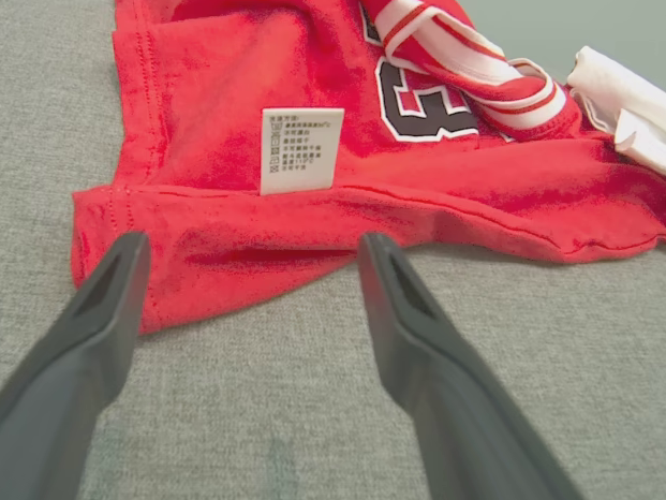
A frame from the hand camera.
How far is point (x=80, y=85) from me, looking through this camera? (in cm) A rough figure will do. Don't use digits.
twenty-three centimetres

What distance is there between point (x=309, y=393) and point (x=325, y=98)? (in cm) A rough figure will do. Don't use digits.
fourteen centimetres

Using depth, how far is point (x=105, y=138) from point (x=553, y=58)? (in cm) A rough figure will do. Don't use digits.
seventy-six centimetres

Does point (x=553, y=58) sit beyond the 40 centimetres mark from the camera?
yes

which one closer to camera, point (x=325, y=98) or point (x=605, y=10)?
point (x=325, y=98)

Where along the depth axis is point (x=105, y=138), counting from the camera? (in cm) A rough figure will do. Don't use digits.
twenty-one centimetres

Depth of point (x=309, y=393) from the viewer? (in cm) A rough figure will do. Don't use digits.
sixteen centimetres

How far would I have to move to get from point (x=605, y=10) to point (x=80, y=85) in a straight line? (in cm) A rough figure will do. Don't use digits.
seventy-seven centimetres

